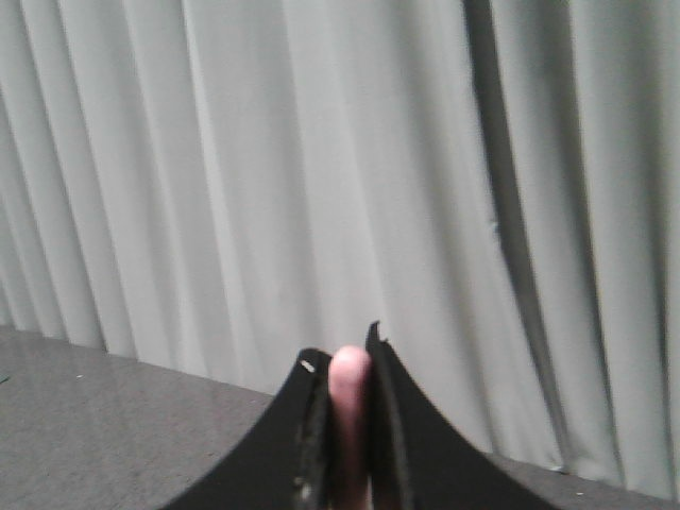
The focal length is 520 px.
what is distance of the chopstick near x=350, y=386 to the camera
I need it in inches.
3.8 in
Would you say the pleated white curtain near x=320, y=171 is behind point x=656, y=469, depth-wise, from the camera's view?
yes
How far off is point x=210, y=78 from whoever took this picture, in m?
0.749 m
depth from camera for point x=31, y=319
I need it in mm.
1276 mm
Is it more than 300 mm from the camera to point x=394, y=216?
yes
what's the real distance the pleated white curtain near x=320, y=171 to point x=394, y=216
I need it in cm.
13.2 cm
